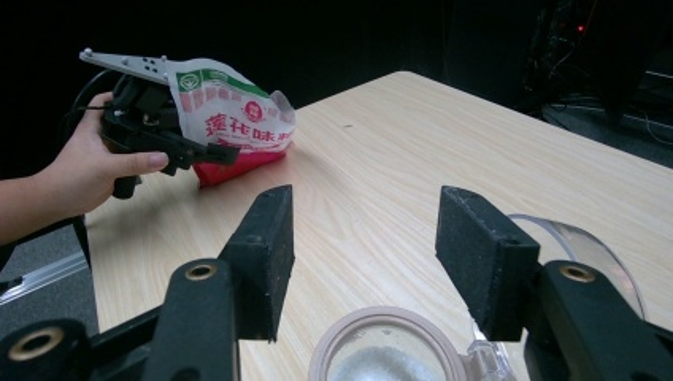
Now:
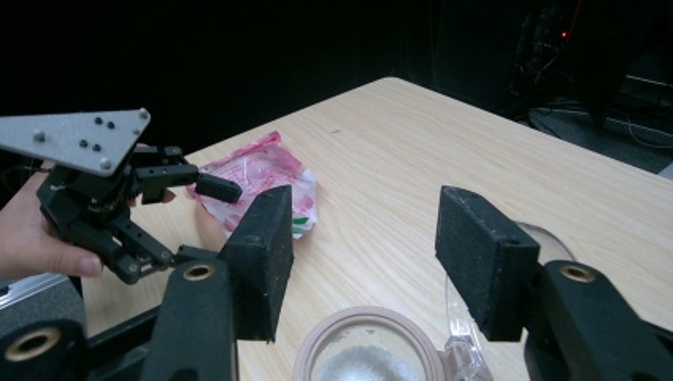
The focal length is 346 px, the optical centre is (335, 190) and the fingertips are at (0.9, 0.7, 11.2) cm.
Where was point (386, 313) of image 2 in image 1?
[402, 313]
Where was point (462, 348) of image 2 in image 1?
[486, 353]
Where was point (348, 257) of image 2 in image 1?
[361, 255]
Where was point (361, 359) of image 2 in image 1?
[376, 360]
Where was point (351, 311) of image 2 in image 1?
[367, 312]
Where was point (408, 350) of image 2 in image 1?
[426, 351]
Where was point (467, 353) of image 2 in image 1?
[492, 358]
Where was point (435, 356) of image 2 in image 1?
[457, 360]
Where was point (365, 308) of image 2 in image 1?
[382, 308]
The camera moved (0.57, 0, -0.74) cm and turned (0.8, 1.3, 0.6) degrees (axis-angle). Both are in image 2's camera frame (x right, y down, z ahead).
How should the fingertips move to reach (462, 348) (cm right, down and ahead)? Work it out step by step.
In image 1: (486, 353)
Lens distortion: small
Without the rotation = (486, 353) rotated by (-0.8, -1.3, -0.6) degrees = (479, 356)
Shift in x = 479 - 462 = 17 px
Pixels from centre = 479 - 335 = 144 px
Depth = (focal length * move right - pixels from centre * move ahead) / shift = (346 * 0.57 - 144 * (-0.74)) / 17 = (197.22 - (-106.56)) / 17 = 303.78 / 17 = 17.9 cm
Right of the camera = (x - centre x) * depth / focal length = (462 - 335) * 17.9 / 346 = 6.6 cm
Down from the camera = (y - centre y) * depth / focal length = (348 - 190) * 17.9 / 346 = 8.2 cm
Offset = (right, down, depth) - fingertips = (6.6, 8.2, 17.9) - (0.9, 0.7, 11.2) = (5.7, 7.5, 6.7) cm
Between the fingers? no
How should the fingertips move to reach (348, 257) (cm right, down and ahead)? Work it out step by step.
In image 1: (361, 255)
Lens distortion: small
Without the rotation = (361, 255) rotated by (-0.8, -1.3, -0.6) degrees = (354, 260)
Shift in x = 354 - 348 = 6 px, too small to triangulate
Depth by eye ~ 35.6 cm
Right of the camera = (x - centre x) * depth / focal length = (348 - 335) * 35.6 / 346 = 1.3 cm
Down from the camera = (y - centre y) * depth / focal length = (257 - 190) * 35.6 / 346 = 6.9 cm
Offset = (right, down, depth) - fingertips = (1.3, 6.9, 35.6) - (0.9, 0.7, 11.2) = (0.4, 6.2, 24.4) cm
Between the fingers? no
